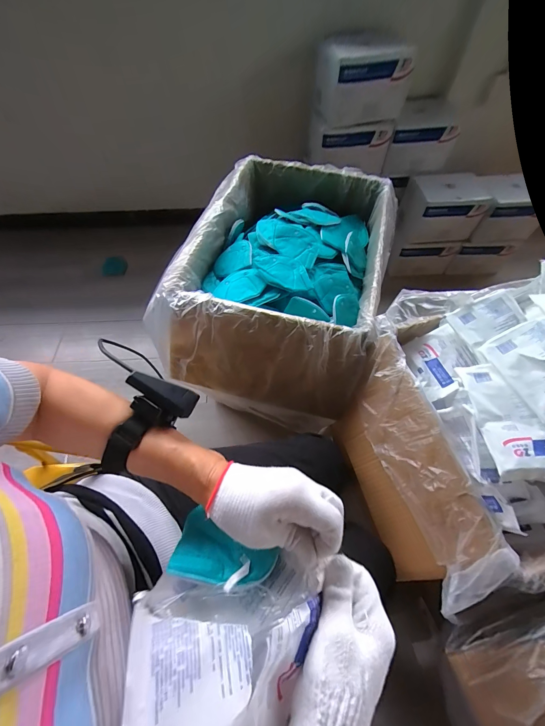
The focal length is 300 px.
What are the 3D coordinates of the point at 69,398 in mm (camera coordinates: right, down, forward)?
(-200, 35, 295)

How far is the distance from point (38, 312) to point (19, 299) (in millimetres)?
100

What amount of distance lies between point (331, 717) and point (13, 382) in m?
0.36

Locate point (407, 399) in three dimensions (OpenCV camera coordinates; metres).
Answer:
(0.236, 0.064, 0.524)

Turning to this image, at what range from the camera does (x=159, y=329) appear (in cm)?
130.3

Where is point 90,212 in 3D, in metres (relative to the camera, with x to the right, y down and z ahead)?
(-0.944, -0.780, 1.557)

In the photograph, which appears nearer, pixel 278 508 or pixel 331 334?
pixel 278 508

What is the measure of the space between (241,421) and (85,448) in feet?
2.77

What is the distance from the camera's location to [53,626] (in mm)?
180

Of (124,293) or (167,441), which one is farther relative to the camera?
(124,293)

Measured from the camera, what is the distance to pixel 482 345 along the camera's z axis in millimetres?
524

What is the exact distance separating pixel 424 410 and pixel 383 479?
160mm

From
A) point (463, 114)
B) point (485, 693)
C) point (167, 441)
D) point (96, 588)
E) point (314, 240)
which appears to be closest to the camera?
point (96, 588)

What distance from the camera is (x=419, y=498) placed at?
49.3 centimetres

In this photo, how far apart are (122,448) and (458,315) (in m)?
0.59

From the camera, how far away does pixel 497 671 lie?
396mm

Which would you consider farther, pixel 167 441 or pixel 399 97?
pixel 399 97

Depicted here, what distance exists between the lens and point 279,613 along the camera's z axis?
0.849ft

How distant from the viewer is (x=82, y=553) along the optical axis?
0.23 metres

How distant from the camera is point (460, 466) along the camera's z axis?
18.16 inches

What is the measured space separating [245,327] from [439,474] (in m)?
0.43

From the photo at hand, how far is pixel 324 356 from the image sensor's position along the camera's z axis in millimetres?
595

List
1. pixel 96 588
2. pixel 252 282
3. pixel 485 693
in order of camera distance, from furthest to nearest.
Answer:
pixel 252 282
pixel 485 693
pixel 96 588
